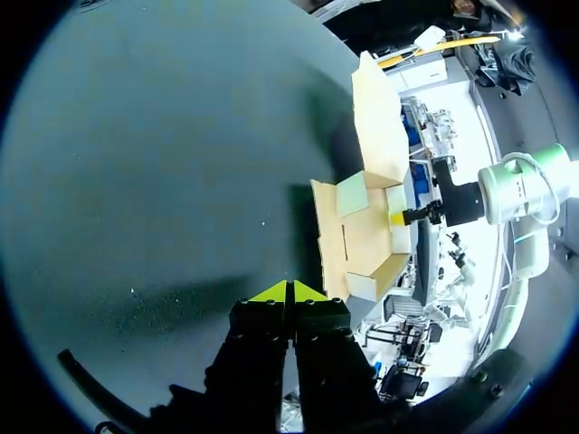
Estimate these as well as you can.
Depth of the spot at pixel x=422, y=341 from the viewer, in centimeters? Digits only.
130.3
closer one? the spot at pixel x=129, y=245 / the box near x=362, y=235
spot at pixel x=129, y=245
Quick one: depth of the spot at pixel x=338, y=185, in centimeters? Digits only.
20.8
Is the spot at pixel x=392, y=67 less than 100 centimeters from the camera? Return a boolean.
false
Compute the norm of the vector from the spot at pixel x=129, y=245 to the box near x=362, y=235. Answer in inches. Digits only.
10.0
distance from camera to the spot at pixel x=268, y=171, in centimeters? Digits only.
14.9
